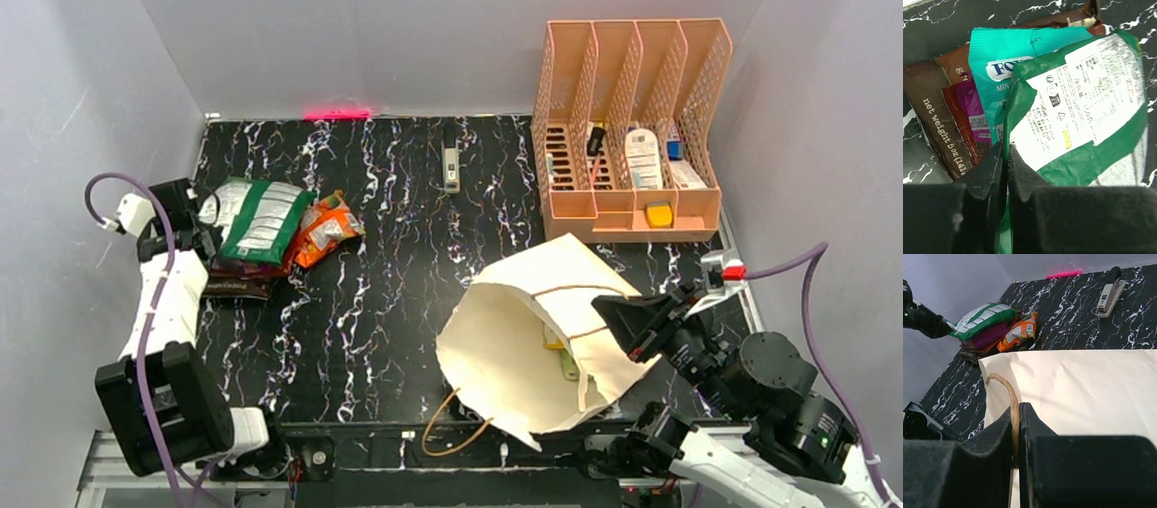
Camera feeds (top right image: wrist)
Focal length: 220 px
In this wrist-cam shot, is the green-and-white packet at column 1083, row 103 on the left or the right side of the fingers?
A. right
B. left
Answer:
A
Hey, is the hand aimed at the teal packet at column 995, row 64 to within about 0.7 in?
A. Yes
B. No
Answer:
B
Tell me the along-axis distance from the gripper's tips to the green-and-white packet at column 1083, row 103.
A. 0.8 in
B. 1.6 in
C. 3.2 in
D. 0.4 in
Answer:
B
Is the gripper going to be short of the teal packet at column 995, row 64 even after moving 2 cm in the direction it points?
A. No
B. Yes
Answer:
B
